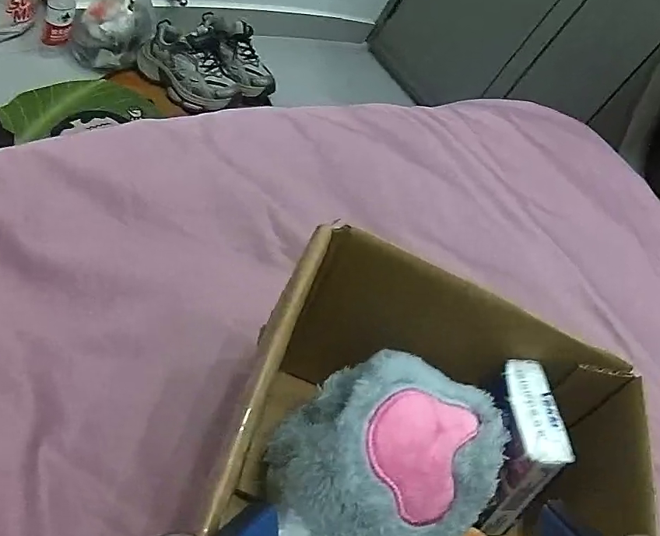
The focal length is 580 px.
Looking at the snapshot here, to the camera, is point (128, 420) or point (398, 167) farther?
point (398, 167)

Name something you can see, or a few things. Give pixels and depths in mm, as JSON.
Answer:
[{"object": "cardboard box", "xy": [611, 478], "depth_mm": 201}, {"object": "blue tissue pack", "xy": [529, 443], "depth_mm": 194}, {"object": "pink bed", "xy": [65, 322], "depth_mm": 238}]

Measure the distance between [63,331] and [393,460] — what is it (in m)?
0.15

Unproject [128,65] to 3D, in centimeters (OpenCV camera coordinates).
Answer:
(-40.8, -41.7, 107.2)

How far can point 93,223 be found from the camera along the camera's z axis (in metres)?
0.28

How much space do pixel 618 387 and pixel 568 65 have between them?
1134 mm

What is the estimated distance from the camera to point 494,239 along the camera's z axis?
1.306 feet

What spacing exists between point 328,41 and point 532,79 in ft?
1.90

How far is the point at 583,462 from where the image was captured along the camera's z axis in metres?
0.22

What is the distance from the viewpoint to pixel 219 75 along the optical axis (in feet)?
3.50

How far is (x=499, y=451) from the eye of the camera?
0.19 metres

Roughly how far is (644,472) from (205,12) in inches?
49.63

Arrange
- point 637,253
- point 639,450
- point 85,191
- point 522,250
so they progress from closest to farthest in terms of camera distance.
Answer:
point 639,450, point 85,191, point 522,250, point 637,253

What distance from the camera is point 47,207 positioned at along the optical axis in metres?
0.27

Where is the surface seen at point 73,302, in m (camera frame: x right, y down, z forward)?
(-0.117, 0.011, 0.245)

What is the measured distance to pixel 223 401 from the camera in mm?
243

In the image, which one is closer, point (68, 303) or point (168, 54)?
point (68, 303)

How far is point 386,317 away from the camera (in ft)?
0.77
